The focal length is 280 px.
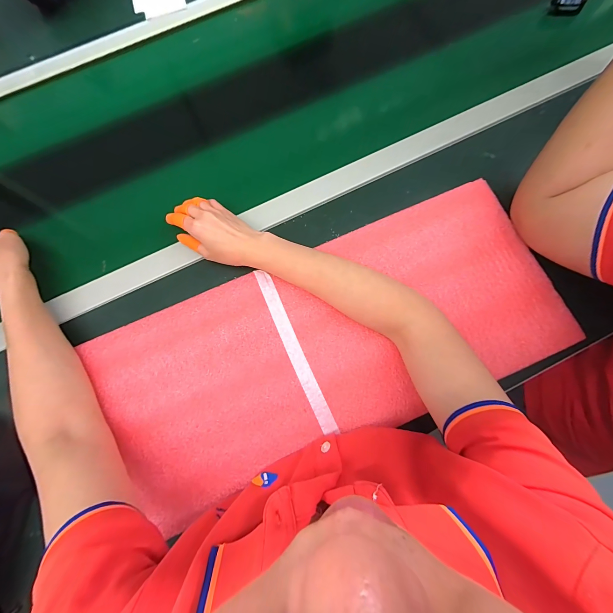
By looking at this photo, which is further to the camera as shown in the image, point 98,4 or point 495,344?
point 98,4

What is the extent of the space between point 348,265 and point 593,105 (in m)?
0.312

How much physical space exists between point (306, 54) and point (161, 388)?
65.2 centimetres

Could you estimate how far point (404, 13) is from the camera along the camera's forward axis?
1.709ft

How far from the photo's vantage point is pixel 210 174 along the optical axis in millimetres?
553

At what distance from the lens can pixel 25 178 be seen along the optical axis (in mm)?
548

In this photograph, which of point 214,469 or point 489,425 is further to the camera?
point 214,469

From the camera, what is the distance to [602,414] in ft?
1.437

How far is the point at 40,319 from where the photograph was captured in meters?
0.344

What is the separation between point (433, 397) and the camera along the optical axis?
27.8 centimetres

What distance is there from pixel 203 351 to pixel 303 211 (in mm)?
246

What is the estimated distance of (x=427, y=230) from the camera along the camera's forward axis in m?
0.397

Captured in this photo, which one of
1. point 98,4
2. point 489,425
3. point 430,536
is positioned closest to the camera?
point 430,536

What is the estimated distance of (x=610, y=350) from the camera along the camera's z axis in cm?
40.6

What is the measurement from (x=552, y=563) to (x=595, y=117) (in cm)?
41.3

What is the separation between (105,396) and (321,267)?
0.320 m

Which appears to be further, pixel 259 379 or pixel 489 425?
pixel 259 379

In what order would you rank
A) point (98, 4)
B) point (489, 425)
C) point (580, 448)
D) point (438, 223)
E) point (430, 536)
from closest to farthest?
point (430, 536) < point (489, 425) < point (438, 223) < point (580, 448) < point (98, 4)

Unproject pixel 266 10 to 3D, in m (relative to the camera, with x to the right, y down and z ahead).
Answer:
(-0.076, -0.555, 0.520)

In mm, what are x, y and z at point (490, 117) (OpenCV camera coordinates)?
(296, -304, 447)

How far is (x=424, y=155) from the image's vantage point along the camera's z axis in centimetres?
43.2

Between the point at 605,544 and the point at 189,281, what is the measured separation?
448 mm

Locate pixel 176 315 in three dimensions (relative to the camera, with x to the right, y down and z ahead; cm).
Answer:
(-17.6, 1.2, 37.7)
